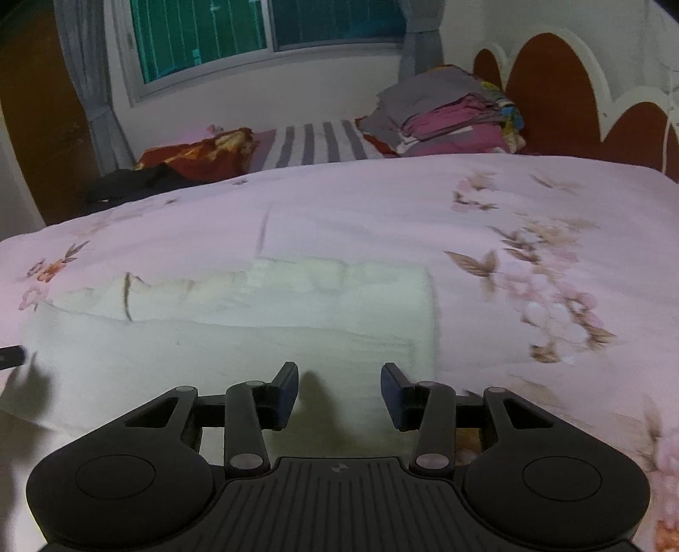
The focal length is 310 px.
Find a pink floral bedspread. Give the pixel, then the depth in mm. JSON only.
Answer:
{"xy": [467, 212], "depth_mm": 309}

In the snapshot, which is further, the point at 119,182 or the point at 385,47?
the point at 385,47

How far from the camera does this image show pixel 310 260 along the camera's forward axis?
0.876 feet

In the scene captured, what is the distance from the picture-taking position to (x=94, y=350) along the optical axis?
0.696 ft

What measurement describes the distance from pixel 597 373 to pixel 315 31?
189.8 centimetres

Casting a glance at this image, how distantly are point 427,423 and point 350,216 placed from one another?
0.27 meters

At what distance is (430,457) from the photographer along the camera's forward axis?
58 millimetres

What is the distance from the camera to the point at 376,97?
155.0 centimetres

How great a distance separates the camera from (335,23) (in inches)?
50.07

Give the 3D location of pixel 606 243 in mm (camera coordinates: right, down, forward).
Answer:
(304, -57, 259)

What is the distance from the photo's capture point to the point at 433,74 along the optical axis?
1209 millimetres

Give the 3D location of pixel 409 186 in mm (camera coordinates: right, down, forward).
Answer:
(85, -127, 355)

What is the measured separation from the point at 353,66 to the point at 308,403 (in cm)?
181.5

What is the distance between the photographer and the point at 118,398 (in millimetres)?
180

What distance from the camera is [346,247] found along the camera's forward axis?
27.9 cm

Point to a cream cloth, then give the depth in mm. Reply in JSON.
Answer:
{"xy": [238, 340], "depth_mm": 212}

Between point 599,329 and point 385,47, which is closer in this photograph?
point 599,329

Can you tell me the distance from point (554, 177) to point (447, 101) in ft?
2.92

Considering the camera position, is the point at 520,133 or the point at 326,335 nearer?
the point at 326,335
